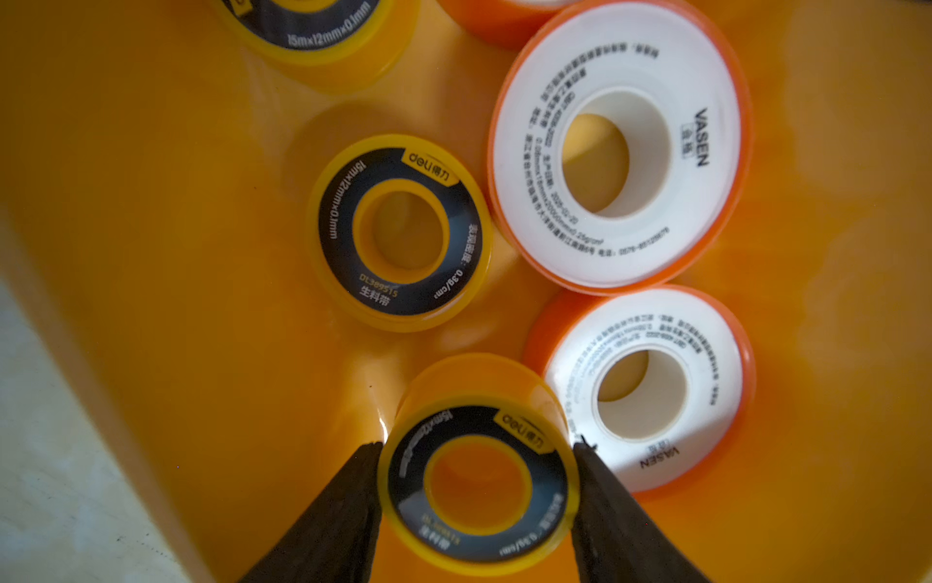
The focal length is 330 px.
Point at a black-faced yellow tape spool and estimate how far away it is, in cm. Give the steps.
Pixel: (403, 300)
Endpoints: (308, 233), (490, 233)
Span in the image = 490 - 308 = 182 px
True span ≈ 5.1 cm
Distance from the camera = focal length · true span / span in the image = 330 · 5.1 / 182 = 9.2 cm
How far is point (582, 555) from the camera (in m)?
0.08
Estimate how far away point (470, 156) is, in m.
0.10
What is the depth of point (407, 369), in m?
0.11
